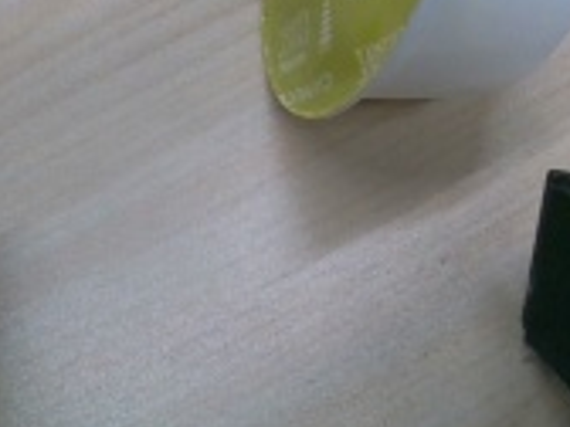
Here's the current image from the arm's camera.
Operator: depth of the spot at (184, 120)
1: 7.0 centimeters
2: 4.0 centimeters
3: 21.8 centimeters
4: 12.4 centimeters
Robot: 4
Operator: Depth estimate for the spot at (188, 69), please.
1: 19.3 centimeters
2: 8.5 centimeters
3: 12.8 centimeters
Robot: 3
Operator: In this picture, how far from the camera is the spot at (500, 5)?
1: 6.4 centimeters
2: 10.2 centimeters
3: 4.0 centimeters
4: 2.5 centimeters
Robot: 2
